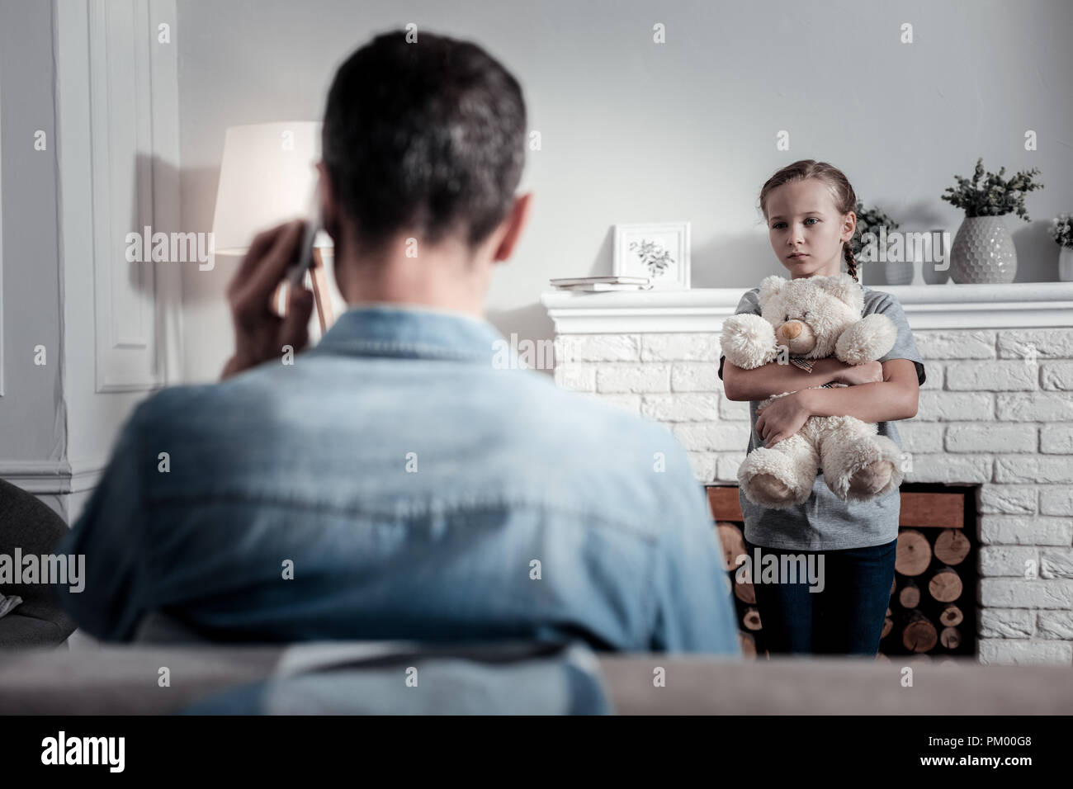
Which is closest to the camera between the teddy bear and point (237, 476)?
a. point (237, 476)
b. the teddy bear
a
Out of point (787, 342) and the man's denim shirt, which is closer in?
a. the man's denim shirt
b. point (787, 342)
a
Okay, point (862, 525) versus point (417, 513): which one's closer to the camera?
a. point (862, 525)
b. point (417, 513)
b
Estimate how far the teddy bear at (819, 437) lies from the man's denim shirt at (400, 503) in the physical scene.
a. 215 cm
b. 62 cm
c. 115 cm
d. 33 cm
c
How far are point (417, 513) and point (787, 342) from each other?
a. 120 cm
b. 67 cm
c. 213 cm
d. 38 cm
a
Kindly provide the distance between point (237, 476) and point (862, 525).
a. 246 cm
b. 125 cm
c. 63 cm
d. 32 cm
b
